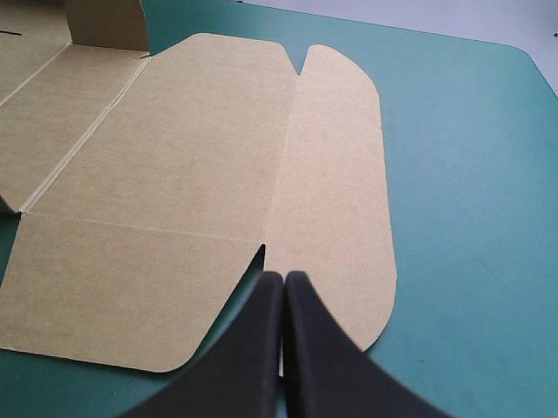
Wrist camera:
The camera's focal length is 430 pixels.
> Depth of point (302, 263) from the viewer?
323 mm.
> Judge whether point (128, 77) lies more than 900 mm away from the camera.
No.
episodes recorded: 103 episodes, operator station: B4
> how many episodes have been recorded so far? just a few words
103 episodes
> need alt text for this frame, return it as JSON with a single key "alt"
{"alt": "Unfolded brown cardboard with creased flaps lying flat on a teal surface, with a dark gripper at the bottom edge"}
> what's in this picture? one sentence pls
A flattened piece of brown cardboard with fold lines and rounded flaps lies on a blue-green surface, with dark gripper fingers reaching in from the bottom.
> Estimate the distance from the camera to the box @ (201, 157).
402 mm.
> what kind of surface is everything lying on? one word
Table
